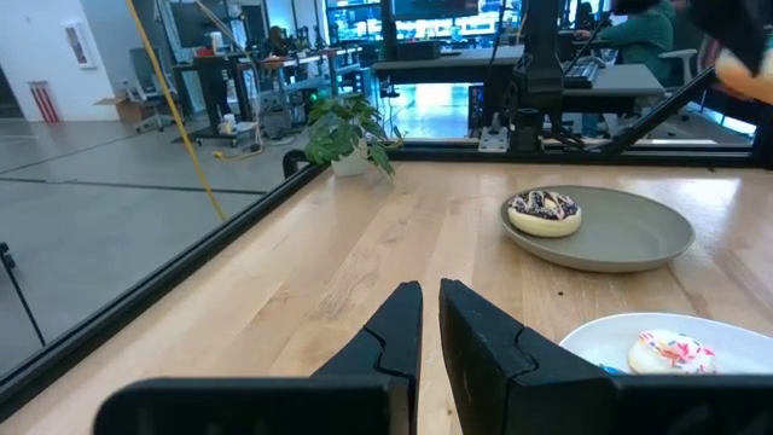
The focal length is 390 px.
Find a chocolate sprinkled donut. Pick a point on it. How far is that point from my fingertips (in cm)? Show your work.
Where the fingertips would meet: at (426, 289), depth ≈ 11.0 cm
Chocolate sprinkled donut: at (544, 210), depth ≈ 43.6 cm
Ahead = object depth - fingertip depth = 43.6 - 11.0 = 32.6 cm
Right of the fingertips ≈ 16.2 cm
Down from the fingertips ≈ -3.0 cm
Distance = sqrt(ahead^2 + right^2 + down^2) = sqrt(32.6^2 + 16.2^2 + (-3.0)^2) = 36.5 cm
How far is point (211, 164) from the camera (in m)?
3.15
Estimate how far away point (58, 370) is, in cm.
29.9
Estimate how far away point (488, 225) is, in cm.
47.7
